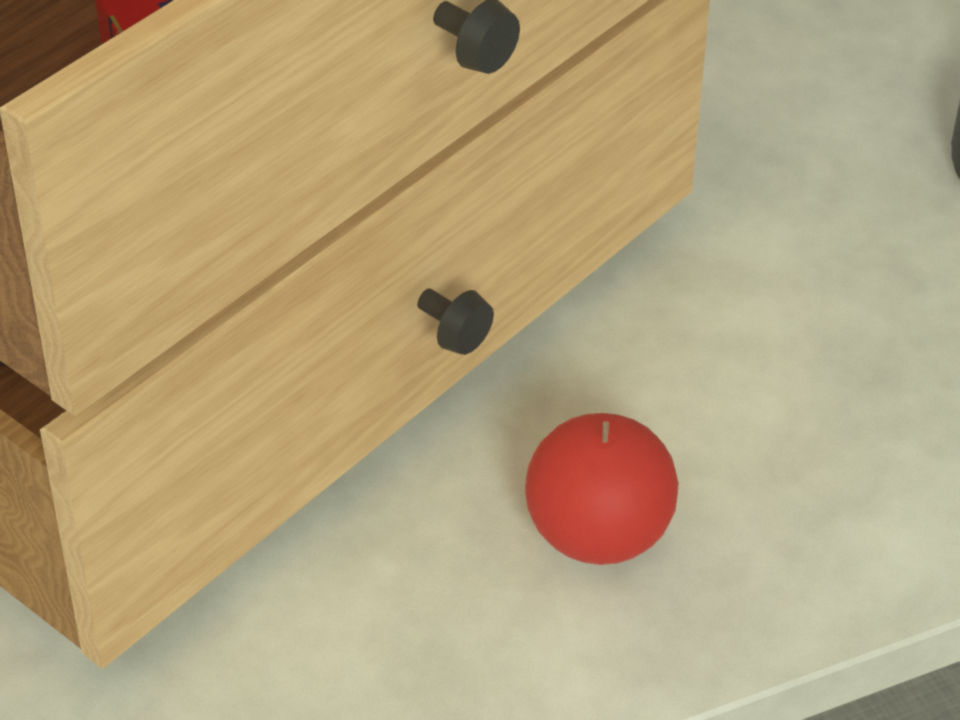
Which is farther from the spot the photo was taken from, the spot at x=555, y=653 or the spot at x=707, y=65? Answer: the spot at x=707, y=65
Compute the depth of the spot at x=15, y=69 in camera coordinates. (Unit: centimeters) Answer: roughly 94.2 cm
What's the straight distance from the spot at x=838, y=644 over to the spot at x=8, y=88? (Unit: centimeters) Answer: roughly 40.6 cm
Can you measure the spot at x=730, y=642 to the spot at x=555, y=653? (Unit: centimeters) Answer: roughly 7.2 cm
The spot at x=498, y=341: more than 70 cm from the lens or not? Answer: yes
Estimate the camera's range to the spot at x=8, y=88. (Unit: centimeters) Answer: roughly 93.3 cm
Find the distance between the spot at x=730, y=642 and the camera. (Unit: centimeters) Answer: roughly 95.7 cm
